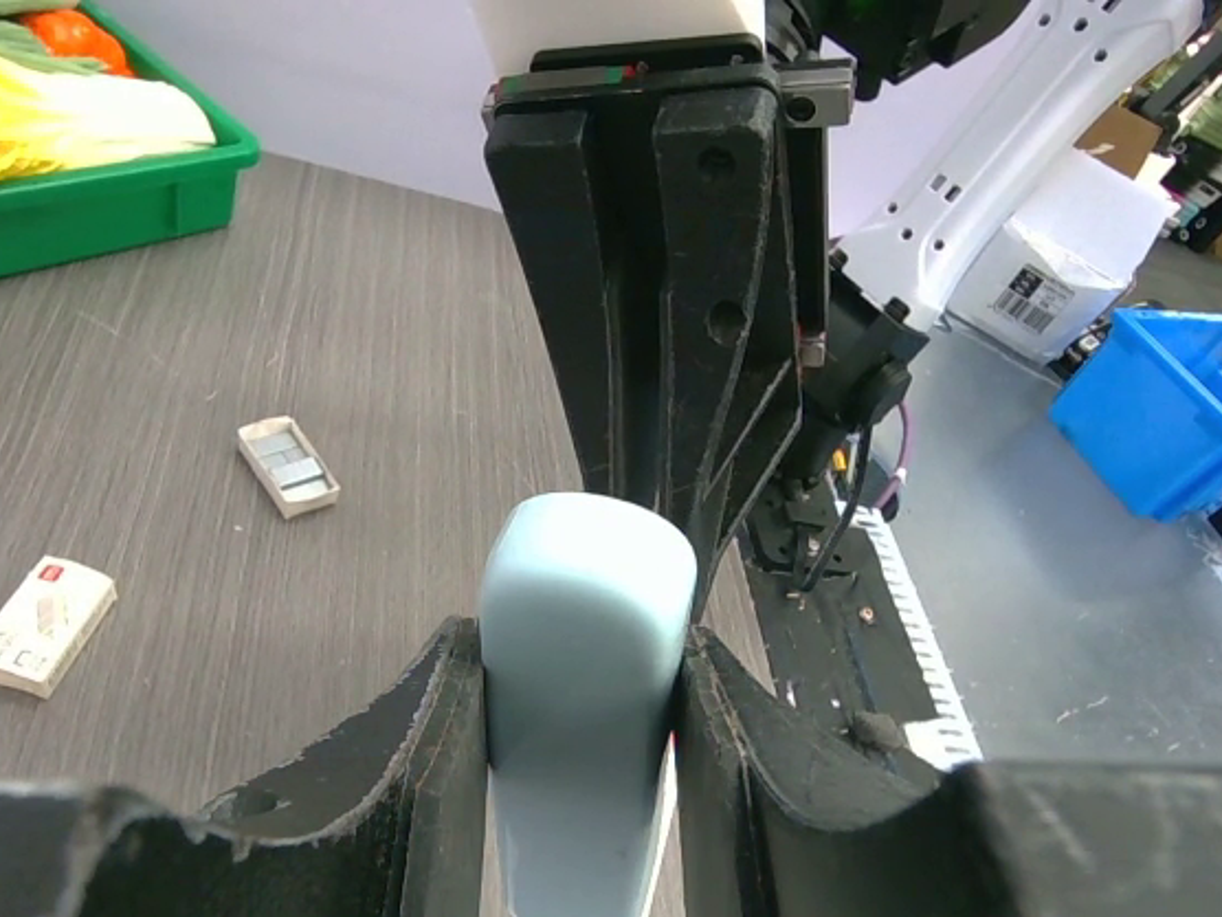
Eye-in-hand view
Query: In this picture, how far from the camera is the small box seen at (x=31, y=643), in millimetres?
Result: Approximately 343 millimeters.
Query: What gripper opening do I need for the small box seen at (x=31, y=643), in millimetres?
Result: Around 35 millimeters, I'd say.
Query: How long is the small box seen at (x=31, y=643) physically, in millimetres?
Result: My estimate is 56 millimeters.
Query: how far the blue bin seen at (x=1154, y=412) from the small box seen at (x=31, y=643)
In millimetres, please.
Result: Roughly 788 millimeters.
